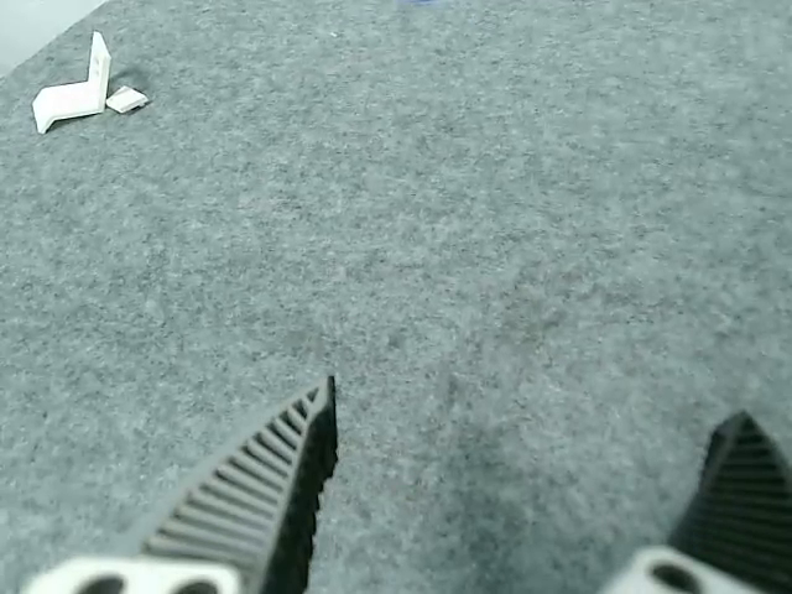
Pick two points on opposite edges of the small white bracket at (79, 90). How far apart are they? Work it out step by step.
Real size ≈ 5.9 cm
Edges: (41, 132), (111, 58)
Size in pixels = √((111 − 41)² + (132 − 58)²) = 102 px
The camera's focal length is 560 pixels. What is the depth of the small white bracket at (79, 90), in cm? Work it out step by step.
Depth = focal length × real size / size in pixels = 560 × 5.9 / 102 = 32.4 cm
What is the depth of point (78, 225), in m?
0.27
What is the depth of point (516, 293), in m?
0.22
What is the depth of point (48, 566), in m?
0.18
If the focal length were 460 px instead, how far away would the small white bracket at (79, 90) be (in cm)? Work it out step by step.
Depth = focal length × real size / size in pixels = 460 × 5.9 / 102 = 26.6 cm
